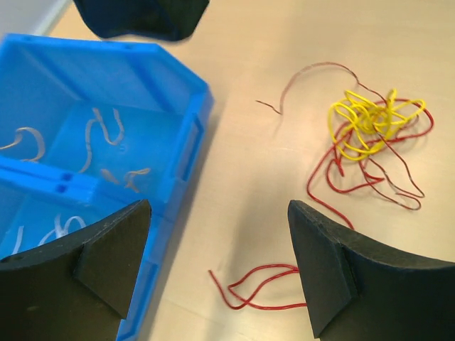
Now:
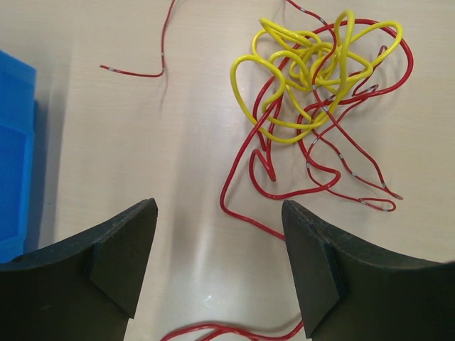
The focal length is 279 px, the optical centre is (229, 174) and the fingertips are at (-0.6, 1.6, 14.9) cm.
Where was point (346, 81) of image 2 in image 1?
[392, 122]
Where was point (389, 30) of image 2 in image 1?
[417, 105]
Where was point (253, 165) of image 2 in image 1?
[329, 169]
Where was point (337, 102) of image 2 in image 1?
[385, 140]
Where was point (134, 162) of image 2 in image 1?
[253, 160]
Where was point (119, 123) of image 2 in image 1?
[249, 137]
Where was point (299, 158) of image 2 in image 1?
[359, 170]
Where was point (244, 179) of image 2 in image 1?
[323, 177]
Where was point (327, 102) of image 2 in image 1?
[379, 140]
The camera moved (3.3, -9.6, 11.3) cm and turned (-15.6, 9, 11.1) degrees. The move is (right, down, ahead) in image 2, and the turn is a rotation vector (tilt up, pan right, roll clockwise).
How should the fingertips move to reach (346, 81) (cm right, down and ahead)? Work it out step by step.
In image 1: (392, 122)
Lens distortion: small
Without the rotation = (392, 122) rotated by (15.6, -9, -11.1) degrees = (331, 16)
Parallax in y = 16 - 81 = -65 px
Pixels from centre = 16 - 174 = -158 px
Depth = (focal length * move down - pixels from centre * move ahead) / parallax = (279 * (-9.6) - (-158) * 11.3) / (-65) = (-2678.4 - (-1785.4)) / (-65) = -893 / (-65) = 13.7 cm
Right of the camera = (x - centre x) * depth / focal length = (346 - 229) * 13.7 / 279 = 5.7 cm
Down from the camera = (y - centre y) * depth / focal length = (81 - 174) * 13.7 / 279 = -4.6 cm
Offset = (right, down, depth) - fingertips = (5.7, -4.6, 13.7) - (-0.6, 1.6, 14.9) = (6.3, -6.2, -1.2) cm
Is that point where the fingertips would close? no
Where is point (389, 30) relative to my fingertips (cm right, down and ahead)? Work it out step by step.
In image 1: (417, 105)
Lens distortion: small
Without the rotation = (417, 105) rotated by (15.6, -9, -11.1) degrees = (354, -7)
Parallax in y = -7 - 30 = -37 px
Pixels from centre = -7 - 174 = -181 px
Depth = (focal length * move down - pixels from centre * move ahead) / parallax = (279 * (-9.6) - (-181) * 11.3) / (-37) = (-2678.4 - (-2045.3)) / (-37) = -633.1 / (-37) = 17.1 cm
Right of the camera ≈ 10.0 cm
Down from the camera ≈ -9.0 cm
Offset = (right, down, depth) - fingertips = (10.0, -9.0, 17.1) - (-0.6, 1.6, 14.9) = (10.6, -10.6, 2.2) cm
Is that point where the fingertips would close? no
